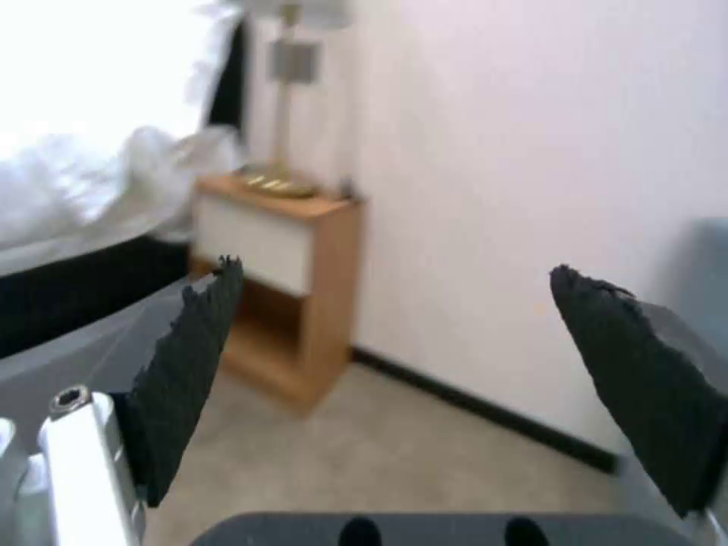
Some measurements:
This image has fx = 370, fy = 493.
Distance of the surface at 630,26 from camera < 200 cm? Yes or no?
Yes.
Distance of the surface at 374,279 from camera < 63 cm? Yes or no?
No.
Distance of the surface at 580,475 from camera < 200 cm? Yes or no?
Yes.
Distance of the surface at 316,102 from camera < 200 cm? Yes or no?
Yes.
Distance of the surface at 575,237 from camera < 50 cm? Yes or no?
No.
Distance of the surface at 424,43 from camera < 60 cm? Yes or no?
No.
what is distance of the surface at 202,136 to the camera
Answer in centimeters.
111.6
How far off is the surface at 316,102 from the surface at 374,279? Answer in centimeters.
47.6
